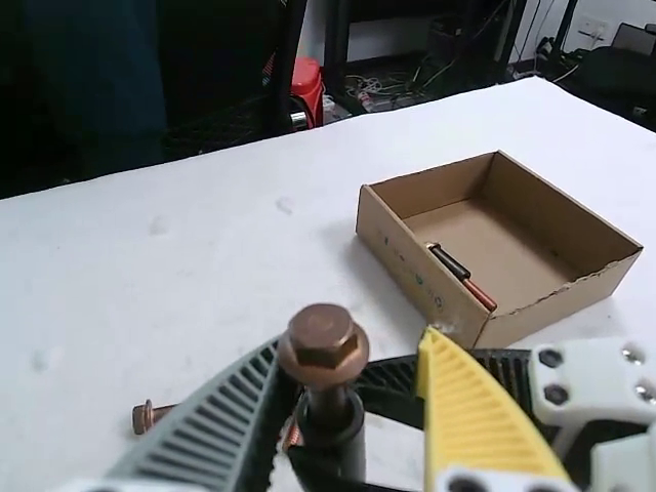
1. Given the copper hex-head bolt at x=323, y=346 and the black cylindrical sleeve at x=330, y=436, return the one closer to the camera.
The copper hex-head bolt
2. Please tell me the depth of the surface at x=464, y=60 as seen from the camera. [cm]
238.7 cm
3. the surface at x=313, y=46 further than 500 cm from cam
No
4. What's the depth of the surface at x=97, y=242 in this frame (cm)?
47.1 cm
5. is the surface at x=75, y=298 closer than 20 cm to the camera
No
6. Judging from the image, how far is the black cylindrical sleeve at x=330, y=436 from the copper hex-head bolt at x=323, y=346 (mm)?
46 mm
